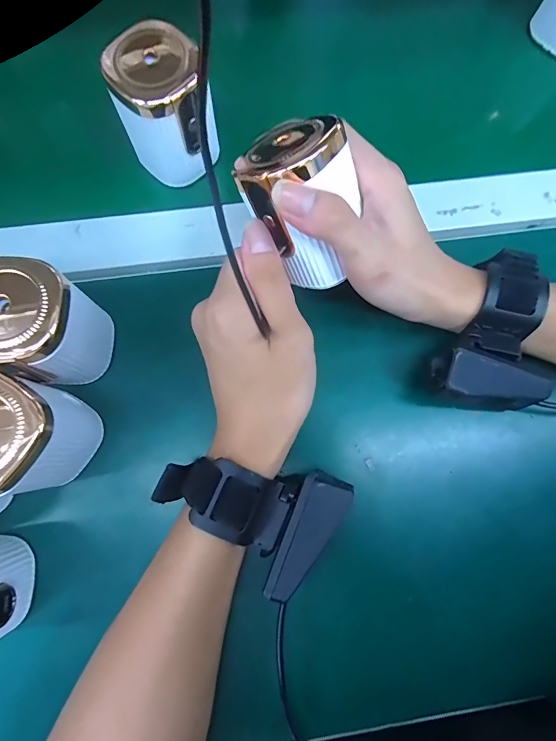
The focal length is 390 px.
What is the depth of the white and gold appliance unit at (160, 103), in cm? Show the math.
Endpoints: (136, 23), (191, 185)
Actual span ≈ 11.1 cm
Span in pixels = √((191 - 136)² + (185 - 23)²) = 171 px
Depth = focal length · actual span / span in pixels = 390 · 11.1 / 171 = 25.3 cm
